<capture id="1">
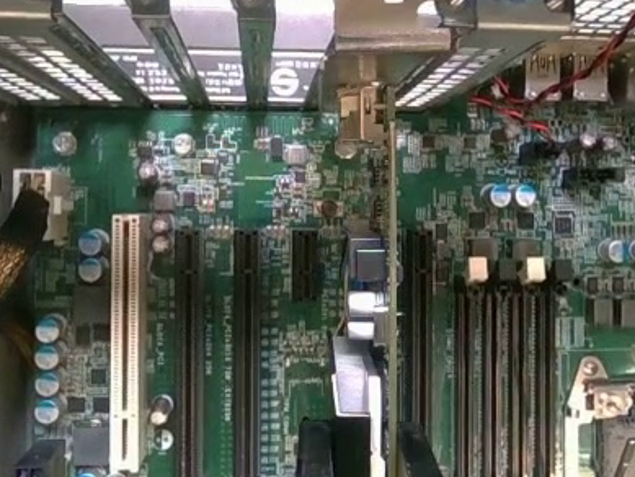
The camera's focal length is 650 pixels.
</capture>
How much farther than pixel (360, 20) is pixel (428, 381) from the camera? Depth difference is 0.112 meters.
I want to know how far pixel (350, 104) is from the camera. Maybe 0.182 meters.
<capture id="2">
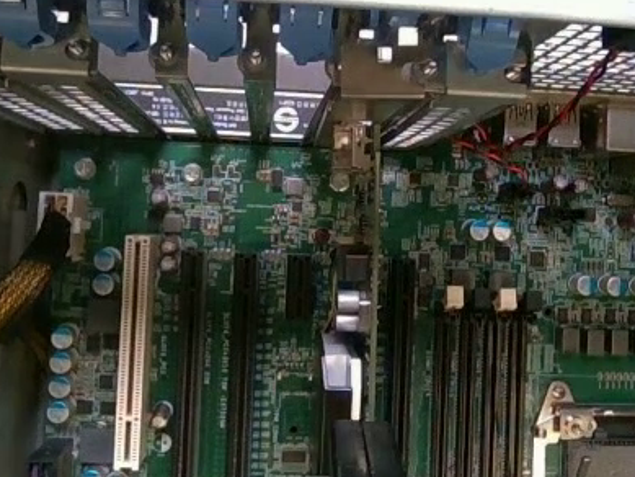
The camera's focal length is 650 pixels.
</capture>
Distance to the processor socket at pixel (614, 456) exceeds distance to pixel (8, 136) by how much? 0.050 meters, approximately.
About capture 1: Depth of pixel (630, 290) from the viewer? The depth is 0.246 meters.
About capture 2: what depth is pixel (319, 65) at That's 0.149 meters.
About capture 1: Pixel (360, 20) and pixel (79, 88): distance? Estimated: 0.105 meters.
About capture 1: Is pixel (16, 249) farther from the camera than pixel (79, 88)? nope
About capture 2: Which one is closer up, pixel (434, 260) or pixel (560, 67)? It looks like pixel (560, 67) is nearer.
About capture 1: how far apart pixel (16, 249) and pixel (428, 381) About 0.147 meters, straight-line.
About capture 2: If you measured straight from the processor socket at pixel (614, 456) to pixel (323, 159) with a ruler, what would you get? The distance is about 0.169 meters.
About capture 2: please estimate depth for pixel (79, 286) It's 0.249 meters away.
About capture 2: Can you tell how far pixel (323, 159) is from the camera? That's 0.258 meters.
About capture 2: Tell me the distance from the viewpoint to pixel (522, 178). Roughly 0.244 meters from the viewpoint.
